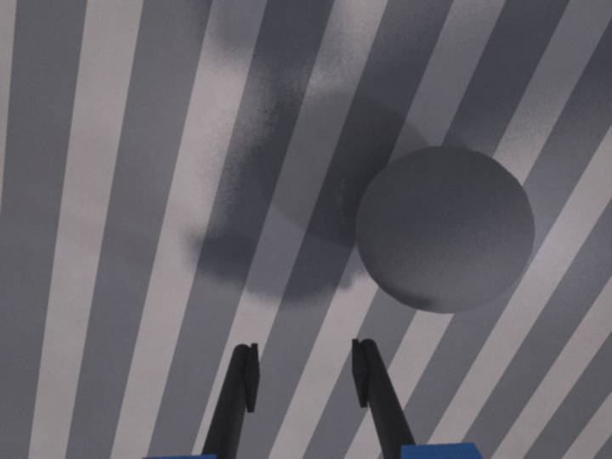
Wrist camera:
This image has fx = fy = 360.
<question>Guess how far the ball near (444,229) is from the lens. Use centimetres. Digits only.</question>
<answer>11.5</answer>
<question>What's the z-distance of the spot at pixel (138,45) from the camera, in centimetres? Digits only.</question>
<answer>15.0</answer>
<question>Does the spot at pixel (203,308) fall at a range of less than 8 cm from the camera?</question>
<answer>No</answer>
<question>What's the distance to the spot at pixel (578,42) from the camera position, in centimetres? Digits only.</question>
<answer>15.7</answer>
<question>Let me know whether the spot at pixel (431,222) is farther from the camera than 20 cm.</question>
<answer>No</answer>
